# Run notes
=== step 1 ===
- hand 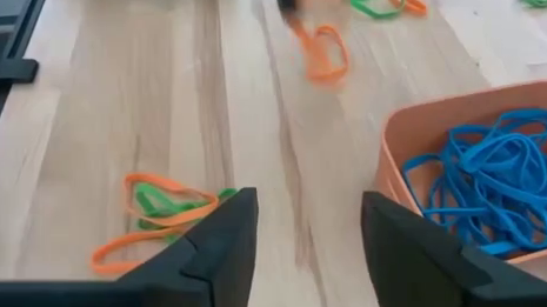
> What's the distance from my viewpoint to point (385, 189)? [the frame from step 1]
9.5 inches
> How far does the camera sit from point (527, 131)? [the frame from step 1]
10.7 inches
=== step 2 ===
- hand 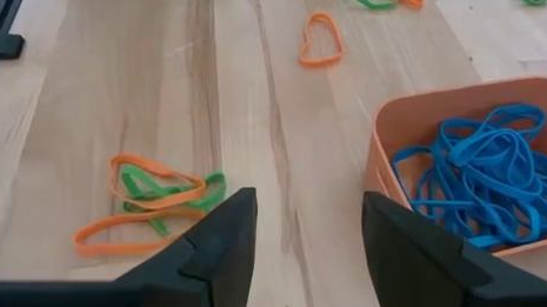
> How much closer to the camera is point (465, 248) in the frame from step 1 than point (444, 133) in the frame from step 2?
7.5 inches
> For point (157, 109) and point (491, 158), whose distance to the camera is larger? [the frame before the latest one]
point (157, 109)
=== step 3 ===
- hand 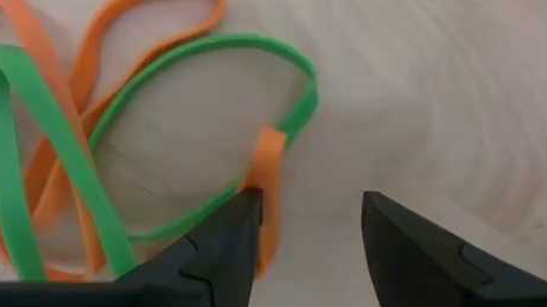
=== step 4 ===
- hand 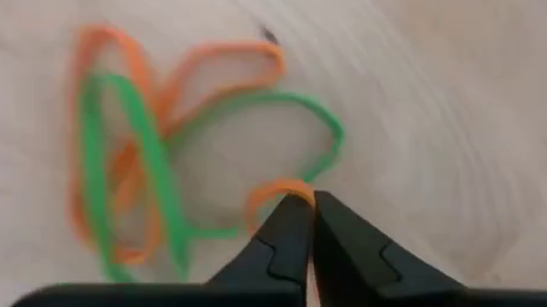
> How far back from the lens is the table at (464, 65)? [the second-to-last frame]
4.1 inches
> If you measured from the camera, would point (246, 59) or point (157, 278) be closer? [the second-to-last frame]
point (157, 278)
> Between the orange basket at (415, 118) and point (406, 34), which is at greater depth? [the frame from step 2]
point (406, 34)
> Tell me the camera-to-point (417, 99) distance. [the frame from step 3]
4.1 inches
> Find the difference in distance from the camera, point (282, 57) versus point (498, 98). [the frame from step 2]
3.1 inches
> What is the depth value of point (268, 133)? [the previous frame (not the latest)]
3.9 inches
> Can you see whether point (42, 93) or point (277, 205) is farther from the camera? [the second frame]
point (42, 93)
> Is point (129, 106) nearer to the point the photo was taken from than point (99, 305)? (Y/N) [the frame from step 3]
N
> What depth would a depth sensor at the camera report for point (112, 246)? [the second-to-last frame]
3.6 inches
